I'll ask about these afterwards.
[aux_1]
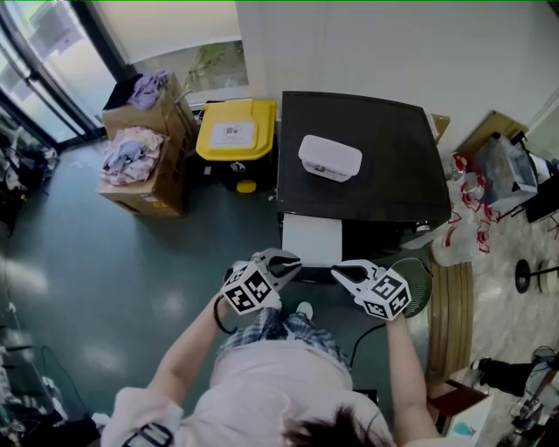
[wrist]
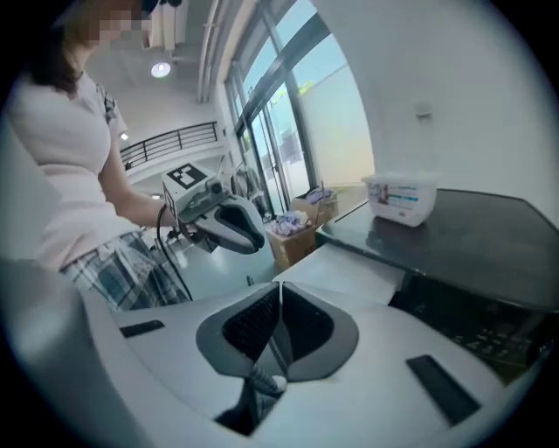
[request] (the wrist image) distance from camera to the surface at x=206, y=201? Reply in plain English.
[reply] 8.0 inches.
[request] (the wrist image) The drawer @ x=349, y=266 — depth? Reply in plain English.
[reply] Maybe 8.5 inches.
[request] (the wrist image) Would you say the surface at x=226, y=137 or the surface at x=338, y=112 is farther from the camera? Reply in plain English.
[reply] The surface at x=226, y=137 sits farther back.
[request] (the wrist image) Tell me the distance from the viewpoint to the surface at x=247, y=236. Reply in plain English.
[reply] That's 6.8 inches.
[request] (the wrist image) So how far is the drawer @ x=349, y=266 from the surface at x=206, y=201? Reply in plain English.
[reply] My estimate is 10.8 inches.
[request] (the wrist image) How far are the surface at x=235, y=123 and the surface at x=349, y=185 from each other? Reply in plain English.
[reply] Roughly 129.2 inches in a straight line.
